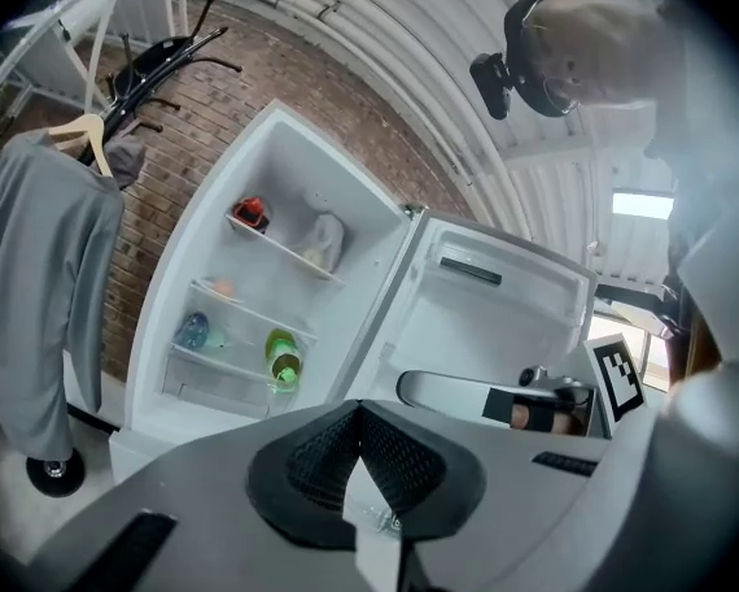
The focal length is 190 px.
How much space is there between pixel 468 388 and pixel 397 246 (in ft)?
1.539

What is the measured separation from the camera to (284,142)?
0.385 m

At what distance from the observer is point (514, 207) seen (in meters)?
1.603

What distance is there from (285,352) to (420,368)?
0.394 metres

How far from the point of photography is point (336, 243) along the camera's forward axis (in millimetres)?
679

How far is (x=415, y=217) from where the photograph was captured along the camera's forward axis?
0.523 meters

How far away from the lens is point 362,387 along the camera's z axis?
16.37 inches

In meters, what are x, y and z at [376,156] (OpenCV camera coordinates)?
(0.054, -0.919, 1.145)

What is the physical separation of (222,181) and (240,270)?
46.4 centimetres

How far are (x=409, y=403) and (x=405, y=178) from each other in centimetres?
152.4

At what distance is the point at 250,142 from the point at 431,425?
0.509 metres

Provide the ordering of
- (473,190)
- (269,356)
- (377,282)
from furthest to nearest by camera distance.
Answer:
1. (473,190)
2. (269,356)
3. (377,282)

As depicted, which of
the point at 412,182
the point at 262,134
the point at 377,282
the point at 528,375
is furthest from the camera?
the point at 412,182

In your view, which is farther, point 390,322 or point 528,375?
point 390,322

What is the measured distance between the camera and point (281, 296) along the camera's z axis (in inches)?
30.79

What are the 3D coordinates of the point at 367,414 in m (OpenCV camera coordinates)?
(-0.001, 0.062, 0.092)

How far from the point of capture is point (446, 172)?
5.102 feet

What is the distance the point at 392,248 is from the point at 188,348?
2.041 feet

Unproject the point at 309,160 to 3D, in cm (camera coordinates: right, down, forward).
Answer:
(-14.9, -34.6, 43.0)

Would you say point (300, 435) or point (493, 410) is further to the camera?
point (493, 410)

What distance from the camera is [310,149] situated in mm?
395

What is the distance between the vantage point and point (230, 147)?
0.283m

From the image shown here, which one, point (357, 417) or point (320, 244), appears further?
point (320, 244)
